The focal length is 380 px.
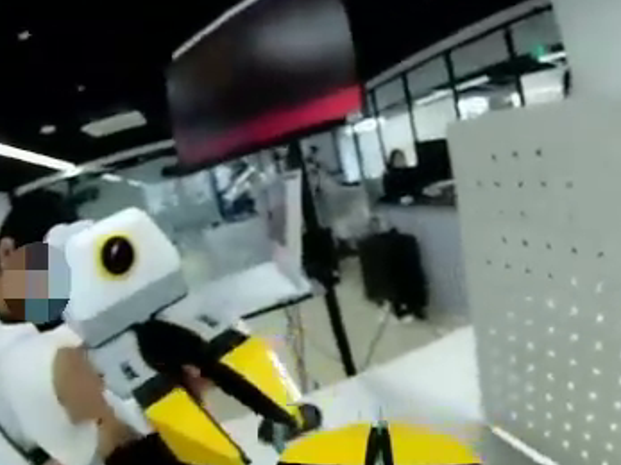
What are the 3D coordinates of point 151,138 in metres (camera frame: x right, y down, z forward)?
(-2.166, -1.245, 4.674)

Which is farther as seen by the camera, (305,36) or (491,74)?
(491,74)

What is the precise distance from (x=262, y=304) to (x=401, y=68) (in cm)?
480.9

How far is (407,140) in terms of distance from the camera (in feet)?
16.323

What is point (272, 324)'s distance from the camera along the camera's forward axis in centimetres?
284.7

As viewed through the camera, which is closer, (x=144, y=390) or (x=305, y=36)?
(x=144, y=390)

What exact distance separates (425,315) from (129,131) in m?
4.375

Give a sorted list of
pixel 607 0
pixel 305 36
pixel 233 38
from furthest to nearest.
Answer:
1. pixel 607 0
2. pixel 233 38
3. pixel 305 36

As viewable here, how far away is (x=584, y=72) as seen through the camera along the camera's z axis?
1.957 m

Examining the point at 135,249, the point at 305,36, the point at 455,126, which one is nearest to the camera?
the point at 135,249

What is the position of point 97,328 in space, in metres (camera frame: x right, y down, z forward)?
(-0.128, 0.053, 0.193)

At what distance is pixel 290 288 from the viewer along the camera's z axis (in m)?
0.835

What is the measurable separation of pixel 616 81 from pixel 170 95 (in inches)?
101.79

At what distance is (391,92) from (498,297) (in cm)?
520.2

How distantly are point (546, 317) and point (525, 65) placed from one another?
3.779 meters

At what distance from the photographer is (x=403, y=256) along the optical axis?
2.597m

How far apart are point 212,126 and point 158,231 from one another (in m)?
0.708

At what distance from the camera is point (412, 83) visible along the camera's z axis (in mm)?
4697

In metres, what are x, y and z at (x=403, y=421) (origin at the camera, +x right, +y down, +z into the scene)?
(0.120, 0.261, 0.465)

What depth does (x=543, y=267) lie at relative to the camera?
274 millimetres

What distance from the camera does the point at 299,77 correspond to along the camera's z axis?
0.678 meters

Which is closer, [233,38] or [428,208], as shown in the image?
[233,38]

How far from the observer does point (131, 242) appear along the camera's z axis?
0.204m
